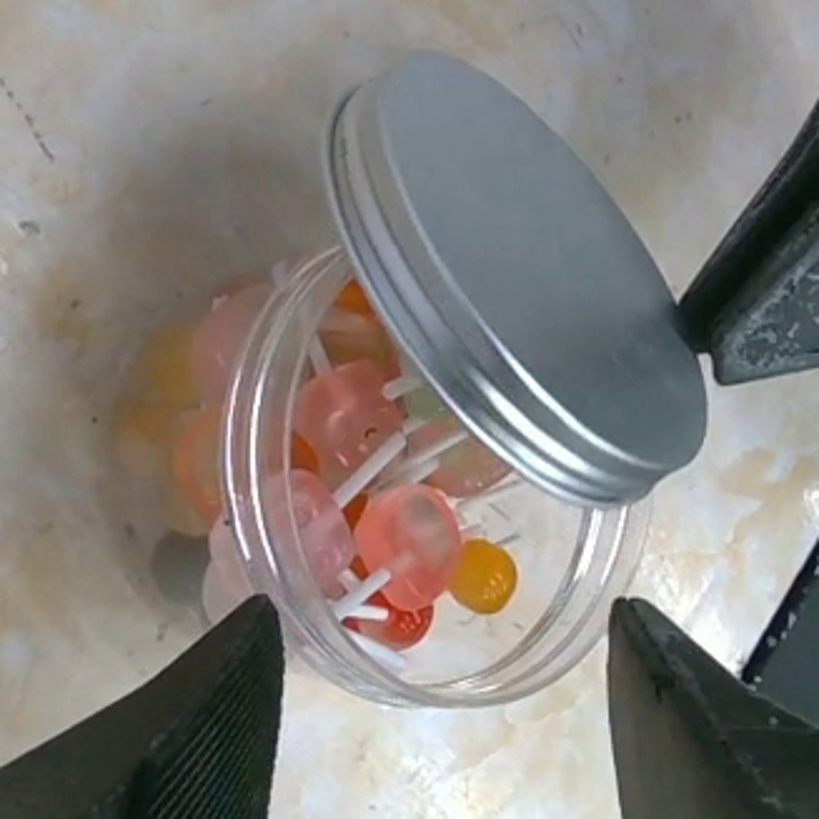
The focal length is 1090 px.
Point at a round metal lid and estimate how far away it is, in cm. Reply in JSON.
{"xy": [512, 284], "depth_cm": 16.0}
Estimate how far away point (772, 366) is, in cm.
20.7
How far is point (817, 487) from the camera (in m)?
0.358
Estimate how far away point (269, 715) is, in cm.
13.1
